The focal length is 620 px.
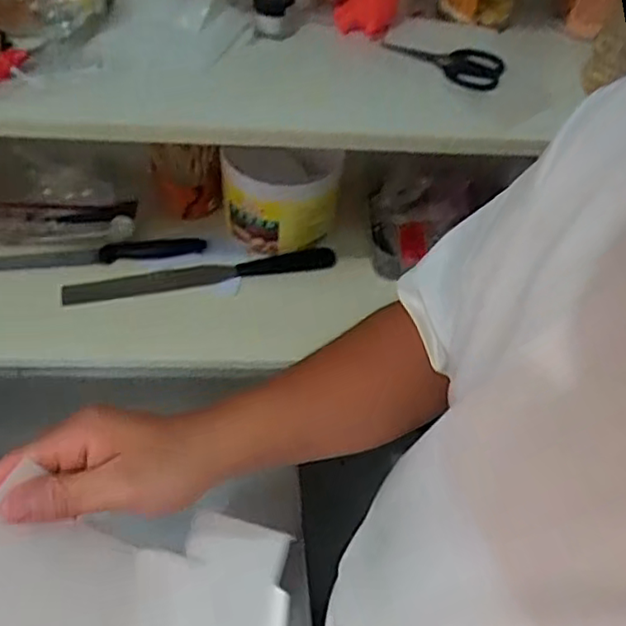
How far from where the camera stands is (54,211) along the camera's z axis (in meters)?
0.756

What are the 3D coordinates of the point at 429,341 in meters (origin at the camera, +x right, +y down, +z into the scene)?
(0.077, 0.019, 0.415)

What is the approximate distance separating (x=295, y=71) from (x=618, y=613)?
1.801 ft

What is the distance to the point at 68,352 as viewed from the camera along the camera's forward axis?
0.686m

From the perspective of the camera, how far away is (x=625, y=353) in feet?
0.733

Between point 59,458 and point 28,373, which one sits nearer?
point 59,458

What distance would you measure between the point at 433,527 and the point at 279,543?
161 mm

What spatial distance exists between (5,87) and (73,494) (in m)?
0.356

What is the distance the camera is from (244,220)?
2.494 ft

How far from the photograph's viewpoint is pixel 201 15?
0.579 metres

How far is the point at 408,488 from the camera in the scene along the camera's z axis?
0.389 m

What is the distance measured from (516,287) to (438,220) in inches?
19.61

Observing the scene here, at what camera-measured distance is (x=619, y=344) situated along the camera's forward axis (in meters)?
0.226

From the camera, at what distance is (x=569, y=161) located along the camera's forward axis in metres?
0.285

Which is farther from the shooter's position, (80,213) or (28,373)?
(80,213)

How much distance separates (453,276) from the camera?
1.305 ft

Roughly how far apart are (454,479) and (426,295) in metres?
0.135

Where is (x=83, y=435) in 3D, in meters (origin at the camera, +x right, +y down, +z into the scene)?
(-0.115, 0.062, 0.312)

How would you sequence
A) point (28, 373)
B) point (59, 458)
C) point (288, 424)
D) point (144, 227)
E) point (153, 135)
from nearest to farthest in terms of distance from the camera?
point (59, 458)
point (288, 424)
point (153, 135)
point (28, 373)
point (144, 227)

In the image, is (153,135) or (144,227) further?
(144,227)

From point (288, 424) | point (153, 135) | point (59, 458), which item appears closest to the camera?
point (59, 458)

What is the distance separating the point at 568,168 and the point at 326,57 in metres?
0.404

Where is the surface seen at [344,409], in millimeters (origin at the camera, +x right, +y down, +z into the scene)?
(20, 61, 392)
